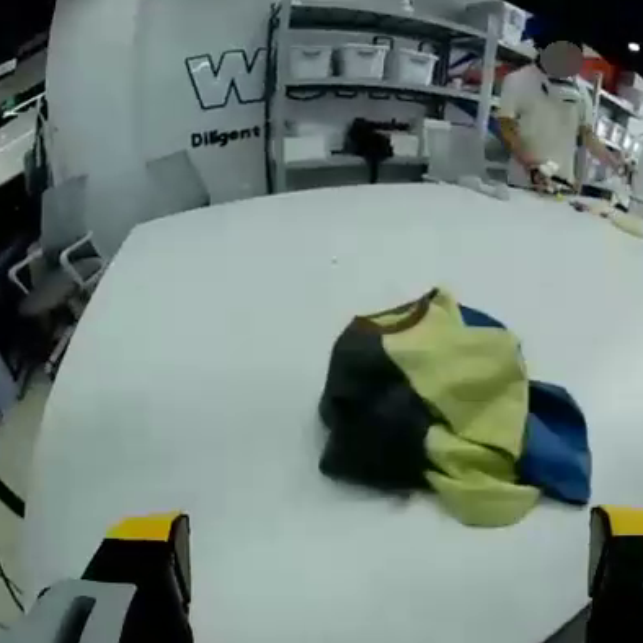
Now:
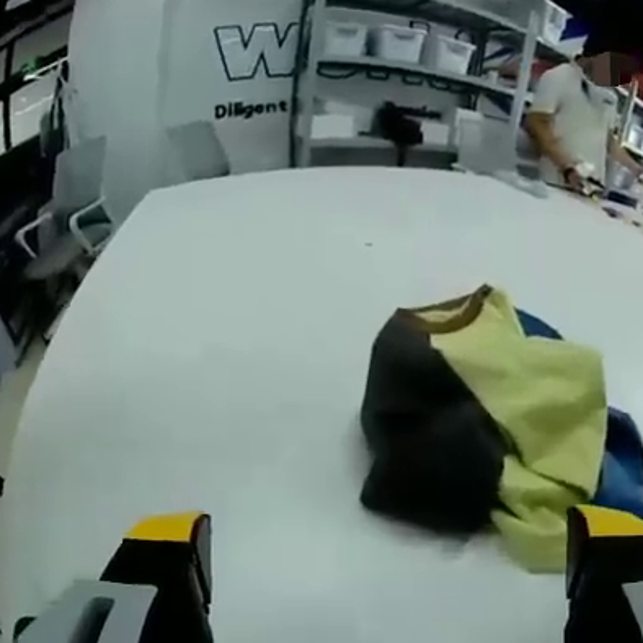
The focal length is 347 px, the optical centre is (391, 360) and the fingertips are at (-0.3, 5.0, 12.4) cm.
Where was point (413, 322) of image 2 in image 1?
[368, 326]
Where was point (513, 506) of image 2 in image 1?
[443, 467]
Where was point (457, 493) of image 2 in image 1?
[394, 459]
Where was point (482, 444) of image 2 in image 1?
[411, 417]
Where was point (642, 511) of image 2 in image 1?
[579, 473]
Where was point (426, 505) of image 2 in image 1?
[368, 469]
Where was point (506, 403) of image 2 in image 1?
[434, 383]
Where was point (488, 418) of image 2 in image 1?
[416, 396]
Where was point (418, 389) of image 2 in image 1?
[364, 379]
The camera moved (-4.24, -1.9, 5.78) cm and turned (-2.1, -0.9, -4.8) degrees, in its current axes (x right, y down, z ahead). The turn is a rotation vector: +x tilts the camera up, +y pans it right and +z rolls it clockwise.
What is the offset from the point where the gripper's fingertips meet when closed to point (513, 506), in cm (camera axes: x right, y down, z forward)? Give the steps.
In image 1: (443, 467)
Lens distortion: too large to triangulate
Estimated depth ≈ 20.3 cm
Right of the camera ≈ 8.0 cm
Down from the camera ≈ 9.6 cm
Offset = (right, down, depth) - fingertips = (8.0, 9.6, 20.3) - (-0.3, 5.0, 12.4) = (8.3, 4.6, 7.9) cm
If I closed now, would that point be between the fingertips? no
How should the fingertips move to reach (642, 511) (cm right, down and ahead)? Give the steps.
In image 1: (579, 473)
Lens distortion: too large to triangulate
Estimated depth ≈ 21.4 cm
Right of the camera ≈ 21.1 cm
Down from the camera ≈ 12.7 cm
Offset = (right, down, depth) - fingertips = (21.1, 12.7, 21.4) - (-0.3, 5.0, 12.4) = (21.4, 7.7, 9.0) cm
If I closed now, would that point be between the fingertips? no
